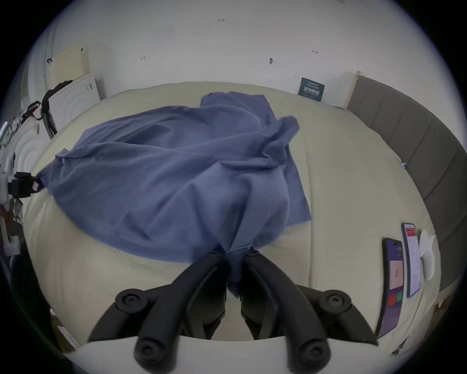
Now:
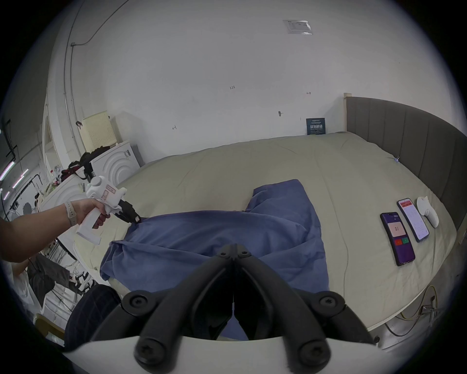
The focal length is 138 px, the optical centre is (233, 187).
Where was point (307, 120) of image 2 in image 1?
[303, 79]
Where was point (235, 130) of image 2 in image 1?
[211, 68]
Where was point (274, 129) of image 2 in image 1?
[259, 77]
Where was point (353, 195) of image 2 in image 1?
[349, 184]
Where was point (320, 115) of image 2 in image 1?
[320, 81]
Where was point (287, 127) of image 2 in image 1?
[276, 79]
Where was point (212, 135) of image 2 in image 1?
[182, 69]
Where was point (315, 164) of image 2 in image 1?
[297, 119]
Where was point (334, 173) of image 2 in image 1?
[323, 140]
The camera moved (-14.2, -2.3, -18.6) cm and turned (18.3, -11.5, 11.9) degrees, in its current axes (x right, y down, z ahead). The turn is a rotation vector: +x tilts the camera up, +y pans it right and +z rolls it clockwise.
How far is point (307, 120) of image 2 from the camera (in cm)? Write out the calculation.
Same point in image 1: (303, 79)
Lens distortion: too large to triangulate
Depth: about 96.7 cm
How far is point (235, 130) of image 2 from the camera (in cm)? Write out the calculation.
Same point in image 1: (211, 68)
Lens distortion: too large to triangulate
Depth: about 113.5 cm
